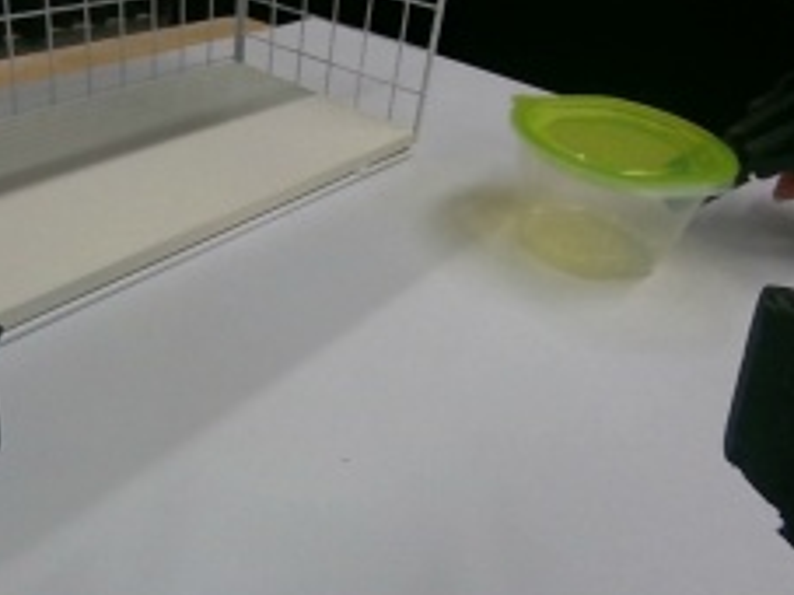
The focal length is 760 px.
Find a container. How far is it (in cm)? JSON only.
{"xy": [673, 162], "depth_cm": 39.2}
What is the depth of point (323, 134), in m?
0.455
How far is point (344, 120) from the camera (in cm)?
47.6
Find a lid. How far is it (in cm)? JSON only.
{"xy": [613, 138], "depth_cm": 40.9}
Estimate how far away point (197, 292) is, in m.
0.333
